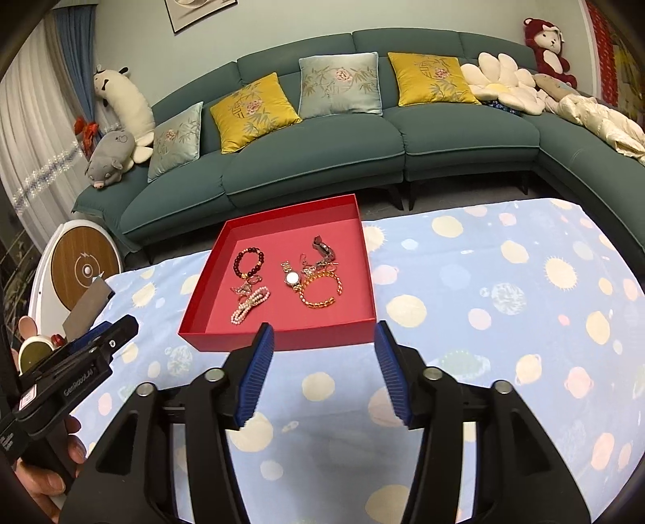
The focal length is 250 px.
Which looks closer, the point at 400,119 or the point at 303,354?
the point at 303,354

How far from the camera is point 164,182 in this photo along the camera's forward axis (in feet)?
3.37

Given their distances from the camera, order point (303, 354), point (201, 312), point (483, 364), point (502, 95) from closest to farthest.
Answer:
point (483, 364)
point (303, 354)
point (201, 312)
point (502, 95)

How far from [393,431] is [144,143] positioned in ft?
5.99

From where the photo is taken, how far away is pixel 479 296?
0.26m

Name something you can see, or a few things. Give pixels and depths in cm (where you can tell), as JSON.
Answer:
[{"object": "silver watch band", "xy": [325, 248]}, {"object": "pearl strand", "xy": [250, 304]}, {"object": "gold bangle", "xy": [321, 288]}, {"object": "dark bead bracelet", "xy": [248, 262]}, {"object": "gold watch", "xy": [292, 277], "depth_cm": 34.4}, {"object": "red tray", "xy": [282, 341], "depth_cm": 25.6}]

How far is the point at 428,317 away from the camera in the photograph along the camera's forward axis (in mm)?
263

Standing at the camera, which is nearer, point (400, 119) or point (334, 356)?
point (334, 356)

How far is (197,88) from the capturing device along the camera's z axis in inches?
45.16

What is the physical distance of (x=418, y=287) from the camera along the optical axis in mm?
296

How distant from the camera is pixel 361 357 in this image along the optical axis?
0.25m

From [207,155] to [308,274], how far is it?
3.661 feet

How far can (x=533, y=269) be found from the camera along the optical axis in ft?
0.84

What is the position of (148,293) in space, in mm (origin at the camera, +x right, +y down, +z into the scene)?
(-352, 65, 411)

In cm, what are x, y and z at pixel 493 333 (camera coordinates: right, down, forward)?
(19.2, 8.1, 22.2)

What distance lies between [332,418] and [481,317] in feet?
0.65

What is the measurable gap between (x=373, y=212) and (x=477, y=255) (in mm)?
815

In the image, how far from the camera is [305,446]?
0.19m
